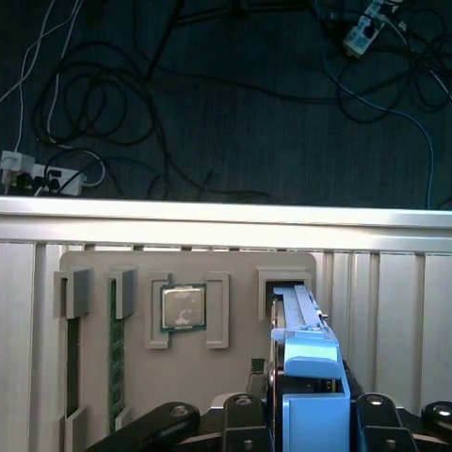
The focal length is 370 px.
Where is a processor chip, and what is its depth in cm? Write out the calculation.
Pixel: (183, 301)
Opposite edges: (183, 285), (183, 330)
Size in pixels = 330 - 285 = 45 px
Actual size ≈ 3.6 cm
Distance = focal length · actual size / size in pixels = 370 · 3.6 / 45 = 29.6 cm
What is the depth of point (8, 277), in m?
0.306
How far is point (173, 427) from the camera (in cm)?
9.9
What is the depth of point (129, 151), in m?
1.140
